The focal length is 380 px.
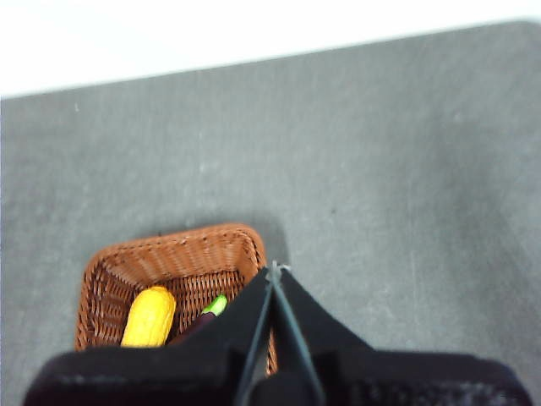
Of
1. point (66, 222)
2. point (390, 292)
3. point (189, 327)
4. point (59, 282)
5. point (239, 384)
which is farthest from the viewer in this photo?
point (66, 222)

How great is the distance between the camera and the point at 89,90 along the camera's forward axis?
1.989 feet

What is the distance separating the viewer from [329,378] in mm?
62

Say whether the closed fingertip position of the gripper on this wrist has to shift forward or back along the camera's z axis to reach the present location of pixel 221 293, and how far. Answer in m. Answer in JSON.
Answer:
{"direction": "forward", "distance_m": 0.297}

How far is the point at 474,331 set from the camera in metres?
0.40

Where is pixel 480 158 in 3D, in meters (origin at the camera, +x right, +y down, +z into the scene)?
(0.257, -0.055, 0.484)

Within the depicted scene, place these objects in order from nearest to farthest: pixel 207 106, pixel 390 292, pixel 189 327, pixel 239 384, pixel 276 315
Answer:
pixel 239 384, pixel 276 315, pixel 189 327, pixel 390 292, pixel 207 106

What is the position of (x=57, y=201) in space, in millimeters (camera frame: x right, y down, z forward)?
(-299, 0, 520)

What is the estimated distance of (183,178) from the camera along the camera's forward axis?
0.52 metres

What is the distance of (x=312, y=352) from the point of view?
76 millimetres

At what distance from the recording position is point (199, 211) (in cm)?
49.1

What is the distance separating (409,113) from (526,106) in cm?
15.2

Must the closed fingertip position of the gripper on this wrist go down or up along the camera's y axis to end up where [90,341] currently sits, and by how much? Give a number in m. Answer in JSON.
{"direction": "down", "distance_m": 0.109}

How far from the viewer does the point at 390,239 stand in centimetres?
44.8

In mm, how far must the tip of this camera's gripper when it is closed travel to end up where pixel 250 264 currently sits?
281

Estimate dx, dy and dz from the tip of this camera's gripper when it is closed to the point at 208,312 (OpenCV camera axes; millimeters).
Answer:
(-71, 89, 262)

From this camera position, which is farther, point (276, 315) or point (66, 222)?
point (66, 222)

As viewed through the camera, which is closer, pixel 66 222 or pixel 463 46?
pixel 66 222

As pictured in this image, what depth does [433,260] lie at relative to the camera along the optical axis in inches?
17.03

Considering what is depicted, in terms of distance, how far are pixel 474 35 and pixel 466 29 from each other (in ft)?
0.06

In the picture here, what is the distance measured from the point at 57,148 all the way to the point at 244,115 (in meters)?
0.28

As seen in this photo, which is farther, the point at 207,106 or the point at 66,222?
the point at 207,106

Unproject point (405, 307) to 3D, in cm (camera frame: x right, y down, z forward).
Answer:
(13.8, 11.4, 41.3)

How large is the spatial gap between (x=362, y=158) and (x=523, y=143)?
20.4cm

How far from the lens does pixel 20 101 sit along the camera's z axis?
24.08 inches

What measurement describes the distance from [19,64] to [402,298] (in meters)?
0.62

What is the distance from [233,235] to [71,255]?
0.748ft
